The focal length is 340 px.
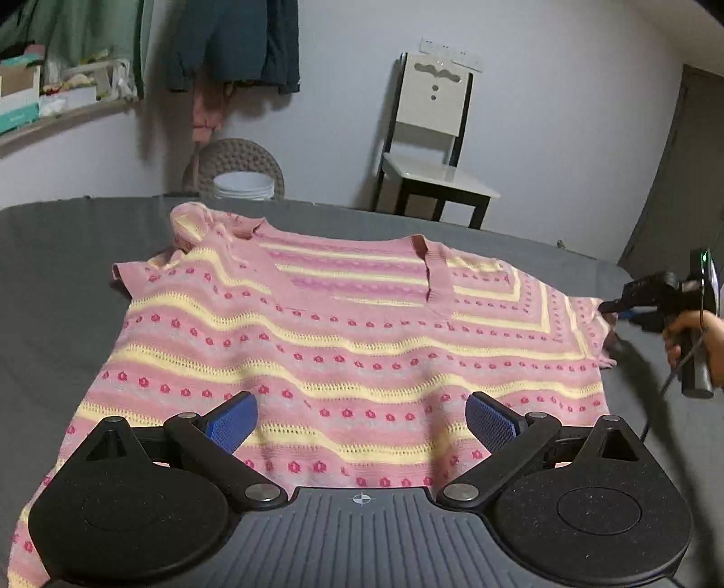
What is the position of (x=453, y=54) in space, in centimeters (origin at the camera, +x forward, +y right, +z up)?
(126.4, 44.0, 127.7)

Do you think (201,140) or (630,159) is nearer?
(201,140)

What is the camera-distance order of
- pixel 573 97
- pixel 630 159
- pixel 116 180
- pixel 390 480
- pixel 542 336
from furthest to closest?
pixel 630 159 > pixel 573 97 > pixel 116 180 > pixel 542 336 > pixel 390 480

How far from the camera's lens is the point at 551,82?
4.492ft

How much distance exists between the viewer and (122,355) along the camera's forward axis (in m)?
0.200

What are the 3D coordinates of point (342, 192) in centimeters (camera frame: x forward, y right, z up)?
(165.7, -10.6, 62.8)

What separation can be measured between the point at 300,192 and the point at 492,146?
1047 mm

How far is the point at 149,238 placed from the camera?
1.206 ft

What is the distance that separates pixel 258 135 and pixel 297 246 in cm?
133.5

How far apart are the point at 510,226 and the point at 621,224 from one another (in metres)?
1.118

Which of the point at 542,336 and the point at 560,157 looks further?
the point at 560,157

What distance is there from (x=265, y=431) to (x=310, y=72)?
159.4 centimetres

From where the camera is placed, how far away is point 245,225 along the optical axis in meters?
0.398

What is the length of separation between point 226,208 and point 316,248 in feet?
0.595

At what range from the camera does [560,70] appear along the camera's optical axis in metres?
1.317

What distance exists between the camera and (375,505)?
5.9 centimetres

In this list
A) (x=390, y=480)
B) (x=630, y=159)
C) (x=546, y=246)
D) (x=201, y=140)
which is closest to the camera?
(x=390, y=480)

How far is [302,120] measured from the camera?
1.402 m

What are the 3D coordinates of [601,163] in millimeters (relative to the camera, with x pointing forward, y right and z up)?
(1707, 1587, 1018)

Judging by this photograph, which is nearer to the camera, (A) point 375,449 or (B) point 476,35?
(A) point 375,449

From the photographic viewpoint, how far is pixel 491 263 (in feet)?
1.399

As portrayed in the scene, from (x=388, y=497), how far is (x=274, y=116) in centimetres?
167.7

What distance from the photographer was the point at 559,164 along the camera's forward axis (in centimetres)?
168.2
